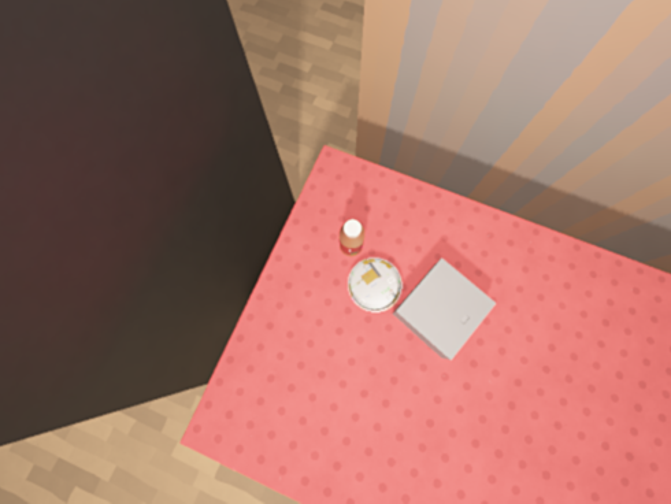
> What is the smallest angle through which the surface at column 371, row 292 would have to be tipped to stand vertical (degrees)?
90
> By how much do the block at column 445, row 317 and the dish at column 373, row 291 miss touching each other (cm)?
1.0
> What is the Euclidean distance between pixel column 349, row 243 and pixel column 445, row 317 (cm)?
22.1
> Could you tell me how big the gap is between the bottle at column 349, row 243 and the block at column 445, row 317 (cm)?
13.1
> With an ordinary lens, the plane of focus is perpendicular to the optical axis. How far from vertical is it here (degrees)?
76
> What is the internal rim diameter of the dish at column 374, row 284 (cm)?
10.5
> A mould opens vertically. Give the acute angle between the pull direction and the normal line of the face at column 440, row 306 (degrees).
0
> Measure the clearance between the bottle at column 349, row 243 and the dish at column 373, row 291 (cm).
1.9
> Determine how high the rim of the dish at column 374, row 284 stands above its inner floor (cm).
1.6
